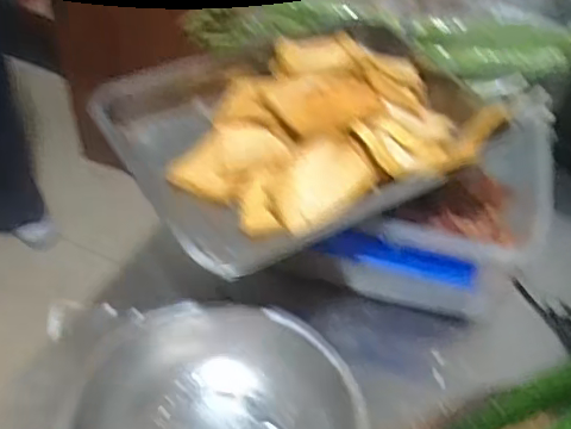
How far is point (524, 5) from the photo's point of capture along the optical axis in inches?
40.49

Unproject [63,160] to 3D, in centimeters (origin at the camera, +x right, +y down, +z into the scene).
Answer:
(-63.8, -15.6, 193.5)

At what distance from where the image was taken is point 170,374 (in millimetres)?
653

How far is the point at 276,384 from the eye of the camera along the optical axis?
65.7 centimetres

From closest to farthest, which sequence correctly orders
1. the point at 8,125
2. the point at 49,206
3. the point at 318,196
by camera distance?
the point at 318,196
the point at 8,125
the point at 49,206

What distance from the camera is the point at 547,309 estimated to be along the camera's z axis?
76.2cm

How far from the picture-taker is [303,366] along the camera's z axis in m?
0.655

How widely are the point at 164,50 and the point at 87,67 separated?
0.770 feet

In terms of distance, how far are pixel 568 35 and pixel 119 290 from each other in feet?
2.273

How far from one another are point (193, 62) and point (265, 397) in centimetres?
38.8

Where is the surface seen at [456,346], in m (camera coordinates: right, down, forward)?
(0.185, 0.142, 0.721)

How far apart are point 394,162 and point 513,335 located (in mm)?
287

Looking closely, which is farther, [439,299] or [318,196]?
[439,299]

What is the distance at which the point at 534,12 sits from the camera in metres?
1.017

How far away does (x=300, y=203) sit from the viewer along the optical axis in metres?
0.637

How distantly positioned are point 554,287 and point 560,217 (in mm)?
97

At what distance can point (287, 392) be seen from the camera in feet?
2.144

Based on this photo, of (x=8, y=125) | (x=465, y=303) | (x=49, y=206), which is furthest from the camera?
(x=49, y=206)

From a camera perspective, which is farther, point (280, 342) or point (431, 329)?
point (431, 329)

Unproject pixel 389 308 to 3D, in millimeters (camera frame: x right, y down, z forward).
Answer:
(118, 106, 760)

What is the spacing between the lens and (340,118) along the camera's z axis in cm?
66.9

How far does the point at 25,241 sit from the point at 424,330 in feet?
4.365

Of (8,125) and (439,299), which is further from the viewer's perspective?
(8,125)
